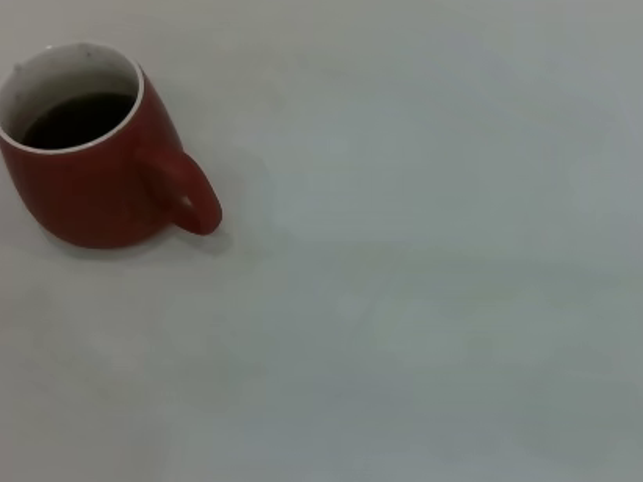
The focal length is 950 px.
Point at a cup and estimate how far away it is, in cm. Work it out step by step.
Pixel: (85, 180)
Opposite edges: (23, 201), (170, 115)
Apparent size = √((170 - 23)² + (201 - 115)²) = 170 px
Physical size ≈ 9.6 cm
Depth = focal length · physical size / apparent size = 950 · 9.6 / 170 = 53.6 cm
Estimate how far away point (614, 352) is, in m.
0.550
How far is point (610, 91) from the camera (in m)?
0.645
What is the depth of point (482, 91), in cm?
64.4
